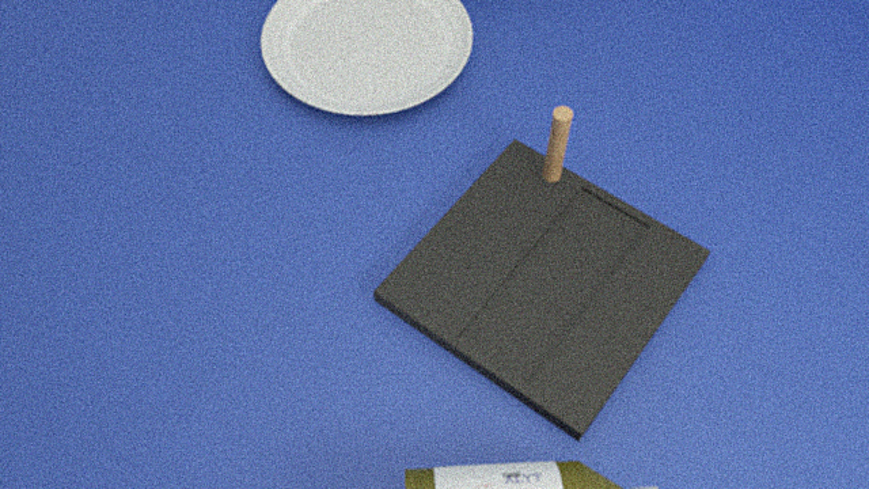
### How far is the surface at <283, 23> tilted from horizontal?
21 degrees.

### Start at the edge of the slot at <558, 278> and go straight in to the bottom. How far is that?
3 millimetres.

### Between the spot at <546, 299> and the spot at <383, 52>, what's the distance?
242 millimetres.

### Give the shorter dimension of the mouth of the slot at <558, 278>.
51 millimetres.

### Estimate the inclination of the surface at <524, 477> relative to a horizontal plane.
33 degrees.

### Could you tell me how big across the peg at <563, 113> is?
12 millimetres.

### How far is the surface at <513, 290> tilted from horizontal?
0 degrees.

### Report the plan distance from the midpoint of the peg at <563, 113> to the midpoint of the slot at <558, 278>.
81 millimetres.

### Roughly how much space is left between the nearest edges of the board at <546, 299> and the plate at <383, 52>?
67 millimetres.

